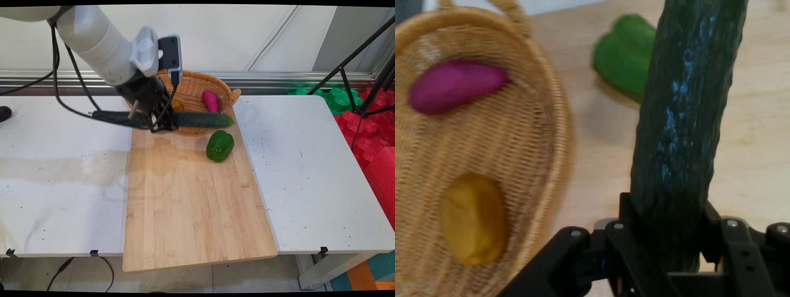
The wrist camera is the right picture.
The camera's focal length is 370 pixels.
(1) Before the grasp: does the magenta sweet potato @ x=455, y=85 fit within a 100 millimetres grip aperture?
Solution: Yes.
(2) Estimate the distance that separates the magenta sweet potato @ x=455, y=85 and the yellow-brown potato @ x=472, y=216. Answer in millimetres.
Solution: 134 millimetres.
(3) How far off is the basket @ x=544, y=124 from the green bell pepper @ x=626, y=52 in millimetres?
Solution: 129 millimetres.
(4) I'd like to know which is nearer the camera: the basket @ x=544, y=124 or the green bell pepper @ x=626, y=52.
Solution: The green bell pepper.
